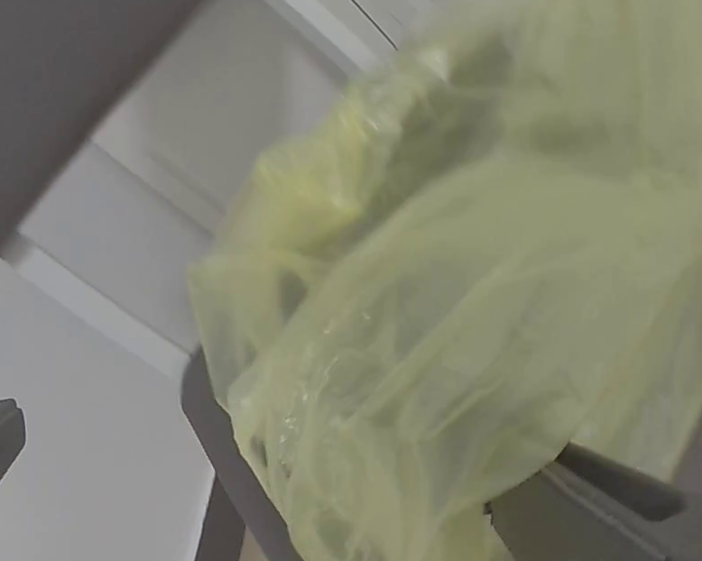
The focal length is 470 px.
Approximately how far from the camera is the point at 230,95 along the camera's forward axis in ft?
1.681

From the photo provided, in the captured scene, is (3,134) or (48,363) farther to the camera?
(48,363)

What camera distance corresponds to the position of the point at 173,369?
36.9 cm

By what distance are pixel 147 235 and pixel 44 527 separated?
0.536 m

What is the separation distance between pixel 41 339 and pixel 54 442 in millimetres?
162

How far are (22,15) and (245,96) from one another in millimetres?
295

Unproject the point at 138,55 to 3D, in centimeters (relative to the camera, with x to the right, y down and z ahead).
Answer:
(-15.8, -17.0, 30.3)

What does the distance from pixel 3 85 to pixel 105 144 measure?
339mm

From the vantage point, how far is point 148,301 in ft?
2.640

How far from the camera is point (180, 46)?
1.506 ft

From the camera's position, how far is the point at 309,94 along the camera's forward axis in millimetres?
515

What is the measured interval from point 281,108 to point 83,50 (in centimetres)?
28.1

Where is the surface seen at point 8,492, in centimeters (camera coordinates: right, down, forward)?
(-44.2, 31.9, 51.9)

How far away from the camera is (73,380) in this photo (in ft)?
2.164

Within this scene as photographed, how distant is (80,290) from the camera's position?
328mm

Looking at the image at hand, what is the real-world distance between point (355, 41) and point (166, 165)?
32.9cm

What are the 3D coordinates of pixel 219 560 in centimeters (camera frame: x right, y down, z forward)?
(-19.5, 48.5, 73.7)

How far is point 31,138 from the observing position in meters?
0.268

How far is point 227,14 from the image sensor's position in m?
0.431
